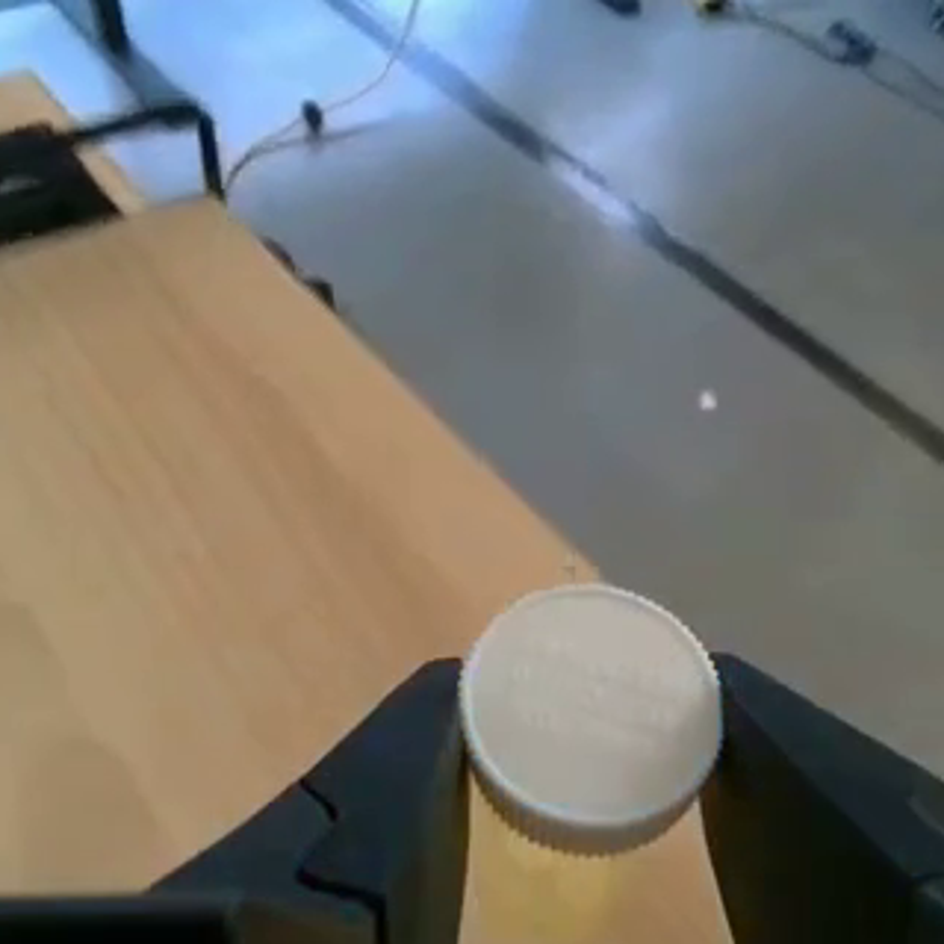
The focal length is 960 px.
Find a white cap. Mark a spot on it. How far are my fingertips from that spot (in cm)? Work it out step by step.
Where the fingertips would meet: at (590, 694), depth ≈ 10.9 cm
White cap: at (588, 674), depth ≈ 9.4 cm
Ahead = object depth - fingertip depth = 9.4 - 10.9 = -1.5 cm
Right of the fingertips ≈ -0.2 cm
Down from the fingertips ≈ -0.4 cm
Distance = √(ahead² + right² + down²) = √((-1.5)² + (-0.2)² + (-0.4)²) = 1.6 cm
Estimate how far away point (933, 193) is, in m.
2.302
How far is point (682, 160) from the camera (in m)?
2.297
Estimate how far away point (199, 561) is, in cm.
24.0
